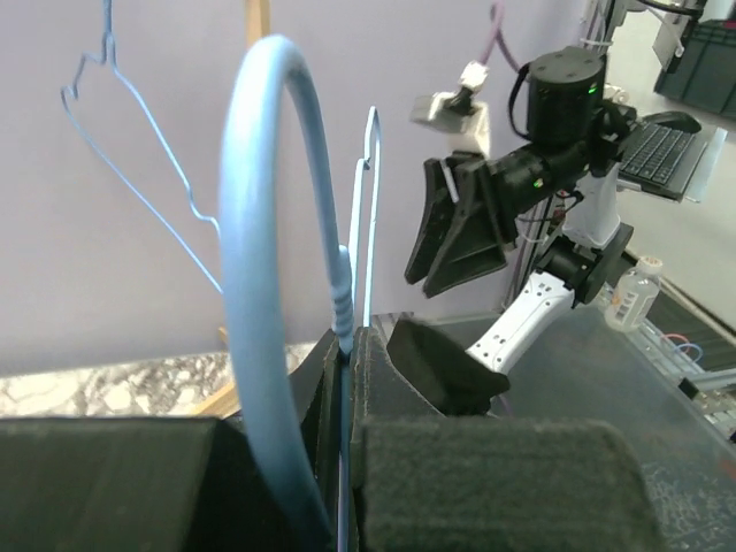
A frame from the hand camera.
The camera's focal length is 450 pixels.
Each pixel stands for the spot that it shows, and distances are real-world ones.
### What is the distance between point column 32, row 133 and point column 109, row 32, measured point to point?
17.2 cm.

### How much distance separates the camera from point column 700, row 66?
214.0 cm.

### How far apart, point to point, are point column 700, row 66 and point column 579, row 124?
241.8 cm.

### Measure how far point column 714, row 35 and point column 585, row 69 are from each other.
241.2 cm.

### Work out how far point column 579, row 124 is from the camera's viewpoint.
38.6 cm.

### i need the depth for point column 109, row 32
51.3 cm.

